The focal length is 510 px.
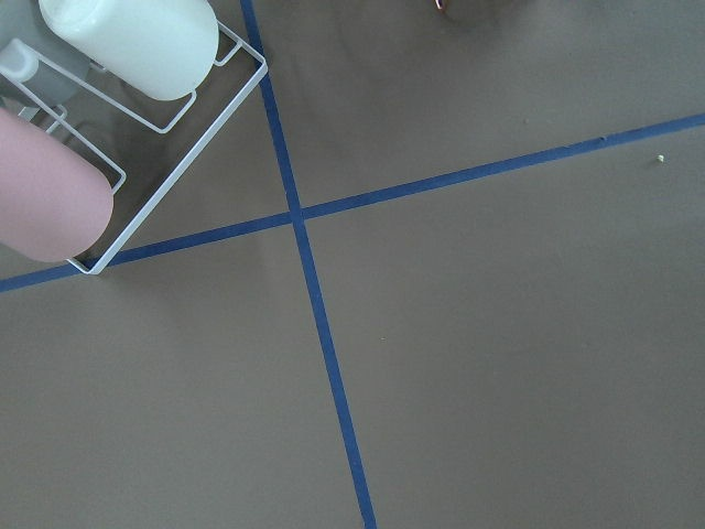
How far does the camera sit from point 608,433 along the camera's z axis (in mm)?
412

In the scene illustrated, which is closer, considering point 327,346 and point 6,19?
point 6,19

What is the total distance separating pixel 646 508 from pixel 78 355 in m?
0.471

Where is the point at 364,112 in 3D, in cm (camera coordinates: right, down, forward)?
(0.9, -12.9, 42.8)

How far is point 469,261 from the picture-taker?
42.1cm

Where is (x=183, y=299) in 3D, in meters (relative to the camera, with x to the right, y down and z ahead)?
(-0.137, 0.026, 0.415)

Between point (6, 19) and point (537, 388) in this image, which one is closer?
point (6, 19)

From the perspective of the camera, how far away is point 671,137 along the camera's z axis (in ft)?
1.412

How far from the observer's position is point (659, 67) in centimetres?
43.4

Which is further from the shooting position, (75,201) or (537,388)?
(537,388)

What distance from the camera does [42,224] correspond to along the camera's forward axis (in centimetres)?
31.5

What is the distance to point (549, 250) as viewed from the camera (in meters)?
0.422

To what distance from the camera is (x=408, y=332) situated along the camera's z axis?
416mm

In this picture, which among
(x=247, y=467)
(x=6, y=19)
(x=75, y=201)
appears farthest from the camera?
(x=247, y=467)

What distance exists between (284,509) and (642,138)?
423 mm

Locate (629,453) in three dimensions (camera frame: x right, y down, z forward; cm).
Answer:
(22.3, 15.0, 41.1)

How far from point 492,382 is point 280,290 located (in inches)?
7.39

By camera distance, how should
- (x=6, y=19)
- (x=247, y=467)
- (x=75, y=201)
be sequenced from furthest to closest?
(x=247, y=467) → (x=75, y=201) → (x=6, y=19)

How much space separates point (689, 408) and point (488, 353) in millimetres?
169

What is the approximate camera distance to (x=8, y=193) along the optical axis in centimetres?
28.7

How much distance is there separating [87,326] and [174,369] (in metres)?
0.079

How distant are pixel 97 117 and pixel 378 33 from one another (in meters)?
0.244

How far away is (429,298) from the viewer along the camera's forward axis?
1.372 ft
